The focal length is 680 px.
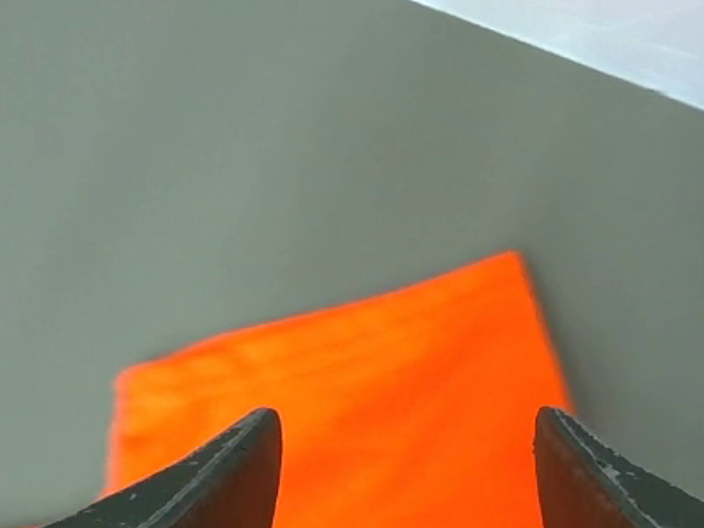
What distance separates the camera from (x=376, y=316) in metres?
0.237

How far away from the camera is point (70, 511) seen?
24.8 centimetres

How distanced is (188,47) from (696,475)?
242 mm

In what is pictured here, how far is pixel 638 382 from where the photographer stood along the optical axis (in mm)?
212

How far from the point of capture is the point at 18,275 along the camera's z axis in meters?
0.276

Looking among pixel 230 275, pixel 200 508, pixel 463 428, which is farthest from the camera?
pixel 230 275

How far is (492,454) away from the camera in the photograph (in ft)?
0.700

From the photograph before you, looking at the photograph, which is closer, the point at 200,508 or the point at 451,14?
the point at 200,508

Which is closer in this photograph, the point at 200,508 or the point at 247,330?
the point at 200,508

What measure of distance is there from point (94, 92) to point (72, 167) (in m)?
0.031

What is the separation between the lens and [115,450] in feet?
0.814

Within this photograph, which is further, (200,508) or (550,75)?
(550,75)

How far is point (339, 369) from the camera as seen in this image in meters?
0.235

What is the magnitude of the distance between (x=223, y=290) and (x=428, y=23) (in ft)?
0.409

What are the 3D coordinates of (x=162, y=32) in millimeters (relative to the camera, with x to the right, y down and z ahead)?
(-74, -91, 286)

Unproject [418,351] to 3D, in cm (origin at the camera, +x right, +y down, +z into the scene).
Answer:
(2.3, 3.0, 22.9)

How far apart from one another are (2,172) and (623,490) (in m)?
0.273

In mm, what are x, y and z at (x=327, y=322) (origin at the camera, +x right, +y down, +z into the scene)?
(-8, 21, 241)

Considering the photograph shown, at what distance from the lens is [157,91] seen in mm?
280

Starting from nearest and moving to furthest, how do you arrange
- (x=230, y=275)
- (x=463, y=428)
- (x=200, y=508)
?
(x=200, y=508) → (x=463, y=428) → (x=230, y=275)

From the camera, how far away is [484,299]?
229 millimetres

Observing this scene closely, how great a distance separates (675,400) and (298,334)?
12.9 centimetres

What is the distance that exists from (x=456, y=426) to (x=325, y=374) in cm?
4.9
